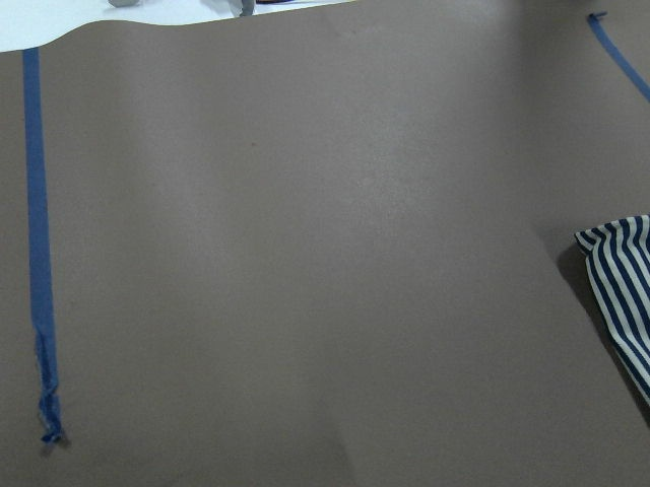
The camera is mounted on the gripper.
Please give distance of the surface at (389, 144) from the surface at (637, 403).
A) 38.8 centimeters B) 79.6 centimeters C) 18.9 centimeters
C
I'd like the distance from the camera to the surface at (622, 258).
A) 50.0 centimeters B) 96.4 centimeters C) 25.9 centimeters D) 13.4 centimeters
C
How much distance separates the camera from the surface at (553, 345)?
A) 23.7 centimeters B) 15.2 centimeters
A
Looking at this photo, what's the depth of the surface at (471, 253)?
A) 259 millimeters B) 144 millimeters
A
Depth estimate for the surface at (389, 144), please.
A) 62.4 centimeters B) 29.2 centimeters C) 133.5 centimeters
B
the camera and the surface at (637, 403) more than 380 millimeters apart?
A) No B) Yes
A
